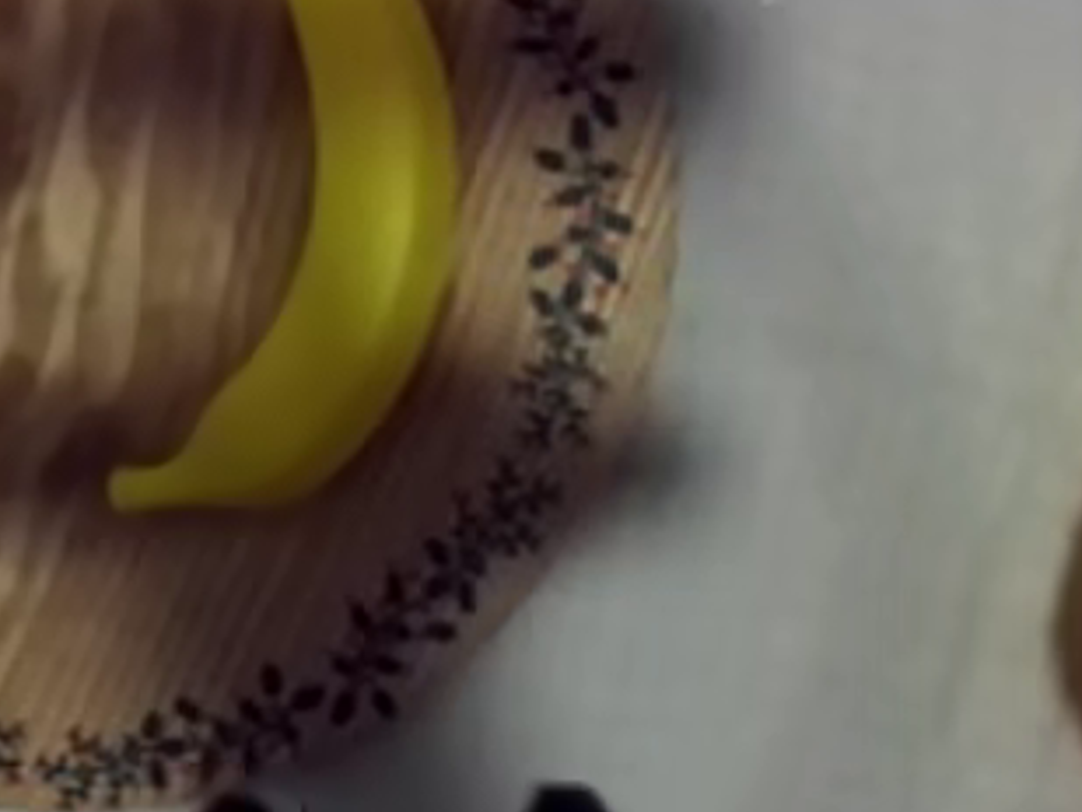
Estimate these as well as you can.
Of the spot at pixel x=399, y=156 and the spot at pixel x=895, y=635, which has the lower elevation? the spot at pixel x=895, y=635
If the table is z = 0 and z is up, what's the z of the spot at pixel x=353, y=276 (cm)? 3.8 cm
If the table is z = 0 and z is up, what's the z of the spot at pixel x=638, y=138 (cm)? 1.7 cm
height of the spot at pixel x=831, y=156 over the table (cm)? 0.0 cm
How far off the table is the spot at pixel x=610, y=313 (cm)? 1.6 cm
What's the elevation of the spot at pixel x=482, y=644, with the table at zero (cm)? 1.6 cm
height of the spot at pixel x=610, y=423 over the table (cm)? 1.7 cm
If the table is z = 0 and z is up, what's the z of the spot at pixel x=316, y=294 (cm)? 3.5 cm
